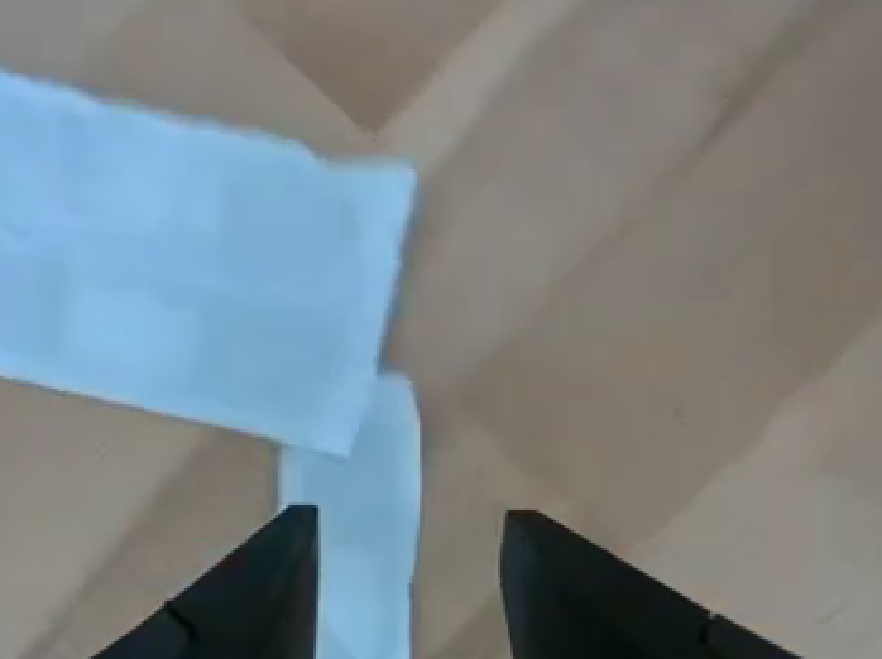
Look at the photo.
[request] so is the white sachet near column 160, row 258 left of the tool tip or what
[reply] Yes.
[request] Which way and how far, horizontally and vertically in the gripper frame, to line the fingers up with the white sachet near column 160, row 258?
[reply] 4.3 cm left, 2.8 cm up.
